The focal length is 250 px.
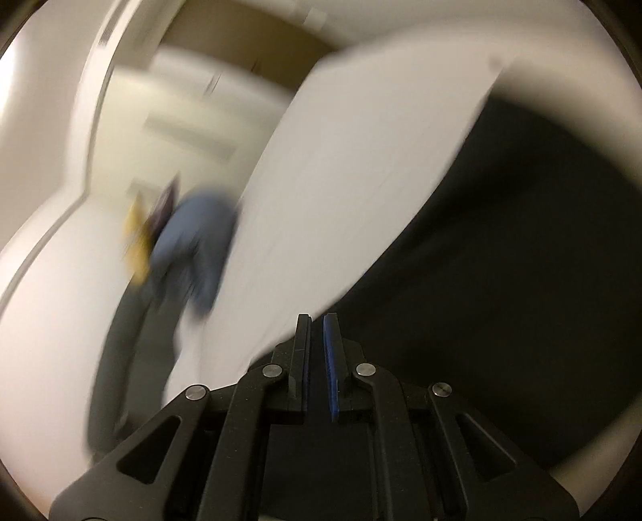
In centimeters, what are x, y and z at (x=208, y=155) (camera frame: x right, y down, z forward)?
(-108.3, -101.2, 211.3)

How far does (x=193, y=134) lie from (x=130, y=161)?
2.509ft

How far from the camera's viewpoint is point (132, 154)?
5.988 ft

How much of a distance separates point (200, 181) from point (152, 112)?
93.5cm

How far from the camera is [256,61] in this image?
213.0 cm

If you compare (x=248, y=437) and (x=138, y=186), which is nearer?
(x=248, y=437)

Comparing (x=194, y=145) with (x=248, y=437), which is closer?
(x=248, y=437)

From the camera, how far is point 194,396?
64 mm

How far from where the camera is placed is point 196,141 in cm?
199.3

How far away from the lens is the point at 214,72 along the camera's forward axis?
207.7 centimetres

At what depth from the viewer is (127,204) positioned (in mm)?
2103

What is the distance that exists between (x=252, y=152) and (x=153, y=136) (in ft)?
3.484

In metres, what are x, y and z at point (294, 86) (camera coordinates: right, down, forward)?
(-0.288, -2.052, 2.430)

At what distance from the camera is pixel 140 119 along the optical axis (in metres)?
1.659

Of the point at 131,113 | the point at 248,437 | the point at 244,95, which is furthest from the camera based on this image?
the point at 244,95

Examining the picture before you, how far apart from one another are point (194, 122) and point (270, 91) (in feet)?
3.439

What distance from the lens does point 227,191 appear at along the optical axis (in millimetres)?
2368

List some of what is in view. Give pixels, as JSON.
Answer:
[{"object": "pants", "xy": [521, 261]}]
